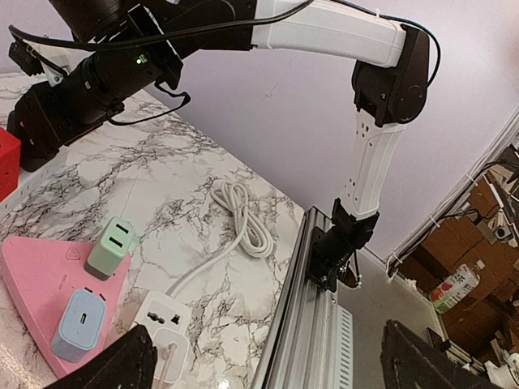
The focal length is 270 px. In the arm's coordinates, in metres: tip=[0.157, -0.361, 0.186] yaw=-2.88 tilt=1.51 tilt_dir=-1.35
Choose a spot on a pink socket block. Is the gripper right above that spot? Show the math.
Pink socket block: at (42, 271)
Spot straight below the gripper: below the picture
Offset right in the picture: about -0.130 m
Offset up in the picture: about 0.065 m
Picture right, in the arm's axes = (cos(yaw), sin(yaw)) = (cos(-2.88), sin(-2.88)) = (-0.966, -0.259)
Picture up, in the arm's axes = (-sin(yaw), cos(yaw)) = (0.259, -0.966)
Move = offset right * picture right + offset up * picture up = -0.130 * (-0.966, -0.259) + 0.065 * (0.259, -0.966) = (0.142, -0.029) m
New position = tip + move = (0.157, -0.361) + (0.142, -0.029) = (0.299, -0.390) m
Distance to move = sqrt(0.142^2 + (-0.029)^2) = 0.145 m
Lined up (within 0.02 m)? 0.145 >= 0.02, so no
